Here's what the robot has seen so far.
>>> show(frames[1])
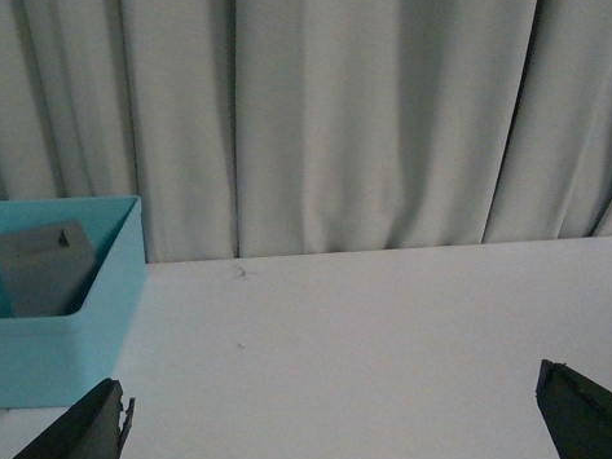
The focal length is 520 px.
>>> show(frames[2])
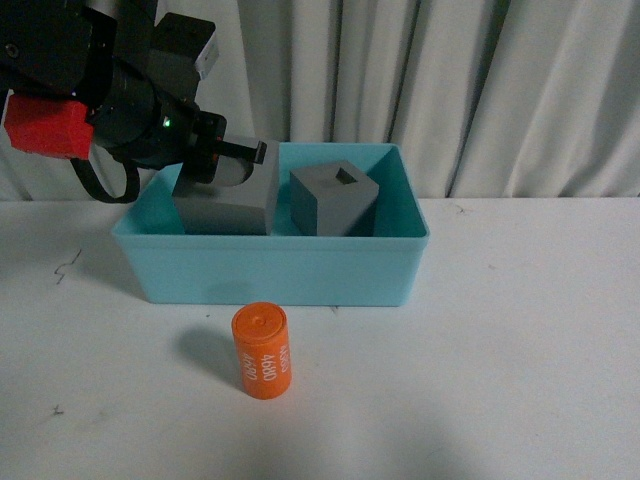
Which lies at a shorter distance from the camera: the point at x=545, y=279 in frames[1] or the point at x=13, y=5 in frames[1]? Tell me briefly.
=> The point at x=13, y=5 in frames[1] is nearer.
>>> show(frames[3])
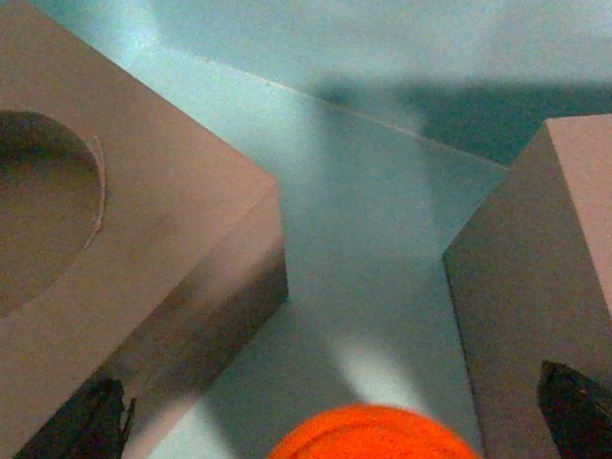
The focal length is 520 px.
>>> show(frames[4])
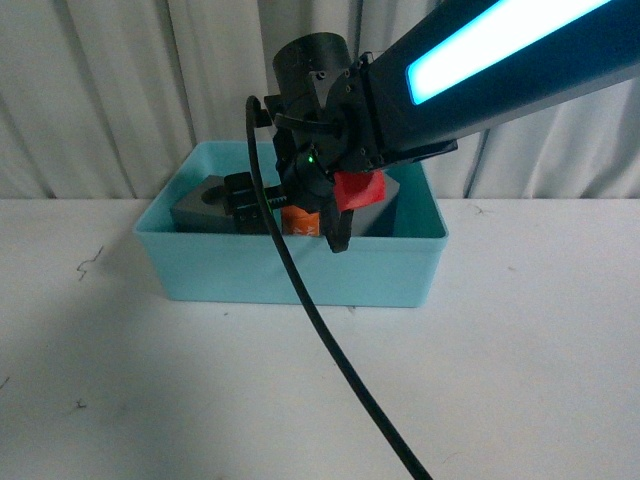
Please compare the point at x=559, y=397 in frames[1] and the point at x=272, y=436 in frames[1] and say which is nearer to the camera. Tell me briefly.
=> Looks like the point at x=559, y=397 in frames[1].
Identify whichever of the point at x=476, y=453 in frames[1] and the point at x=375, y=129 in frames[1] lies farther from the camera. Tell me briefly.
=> The point at x=375, y=129 in frames[1] is more distant.
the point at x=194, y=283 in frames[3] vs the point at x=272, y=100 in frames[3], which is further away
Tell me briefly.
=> Probably the point at x=272, y=100 in frames[3].
